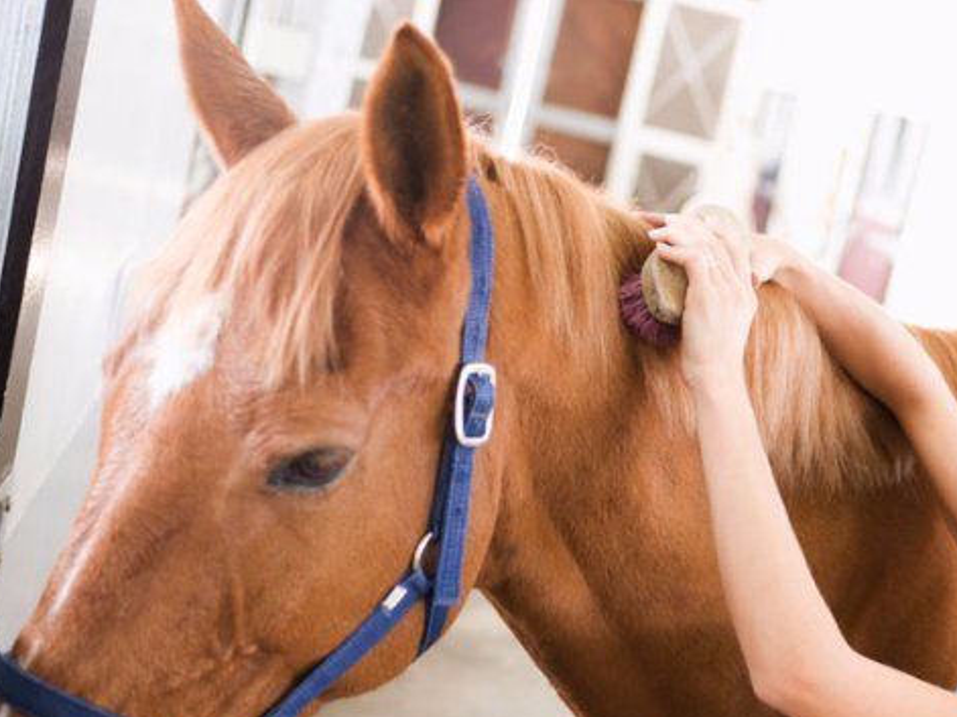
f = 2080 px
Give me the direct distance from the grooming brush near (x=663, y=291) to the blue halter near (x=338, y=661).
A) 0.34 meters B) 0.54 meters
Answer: A
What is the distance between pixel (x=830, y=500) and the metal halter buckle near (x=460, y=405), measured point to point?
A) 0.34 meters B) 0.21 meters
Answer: A
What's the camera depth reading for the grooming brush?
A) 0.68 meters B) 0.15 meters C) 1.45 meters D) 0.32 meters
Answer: C
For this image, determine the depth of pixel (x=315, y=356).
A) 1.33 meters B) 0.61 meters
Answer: A
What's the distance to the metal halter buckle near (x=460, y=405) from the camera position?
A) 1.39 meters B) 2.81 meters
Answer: A
